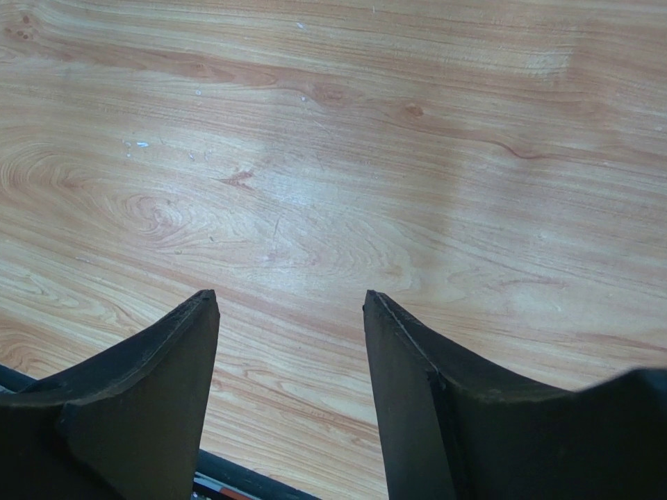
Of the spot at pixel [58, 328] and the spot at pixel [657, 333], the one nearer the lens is the spot at pixel [657, 333].
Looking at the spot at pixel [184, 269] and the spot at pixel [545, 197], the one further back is the spot at pixel [184, 269].
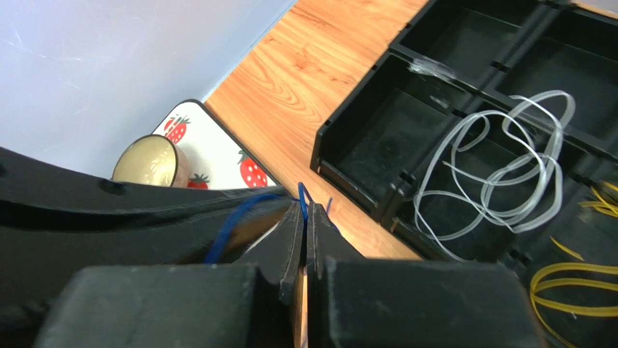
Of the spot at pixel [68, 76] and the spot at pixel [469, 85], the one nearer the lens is the spot at pixel [469, 85].
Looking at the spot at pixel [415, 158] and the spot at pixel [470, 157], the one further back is the spot at pixel [470, 157].
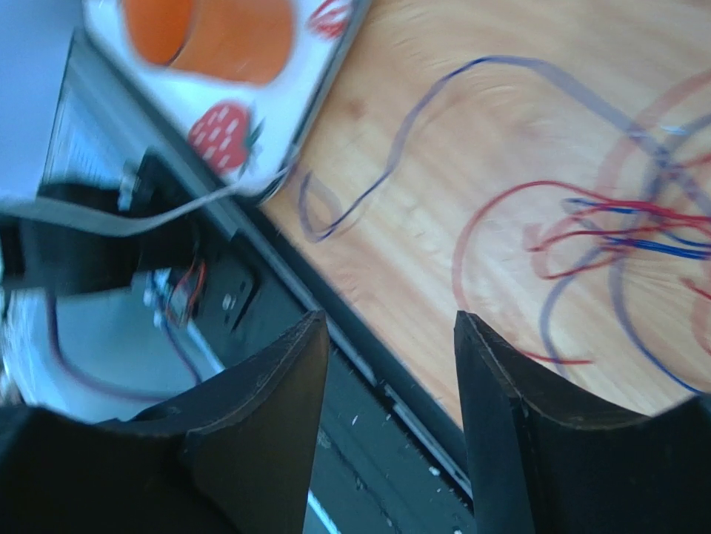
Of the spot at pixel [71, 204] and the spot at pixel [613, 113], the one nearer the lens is the spot at pixel [613, 113].
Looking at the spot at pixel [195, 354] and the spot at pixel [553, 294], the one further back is the spot at pixel [195, 354].
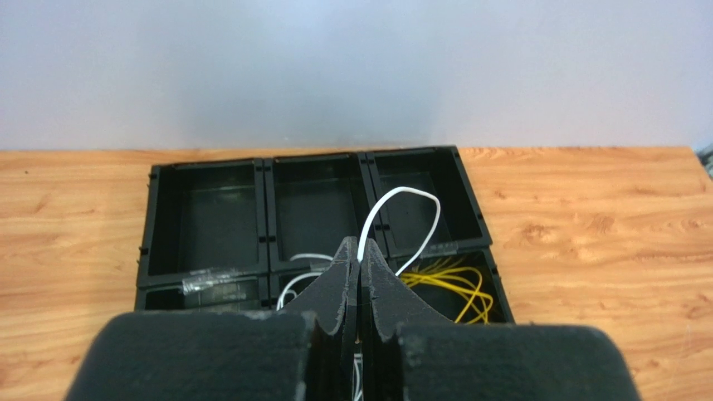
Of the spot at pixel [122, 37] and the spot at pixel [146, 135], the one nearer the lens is the spot at pixel [122, 37].
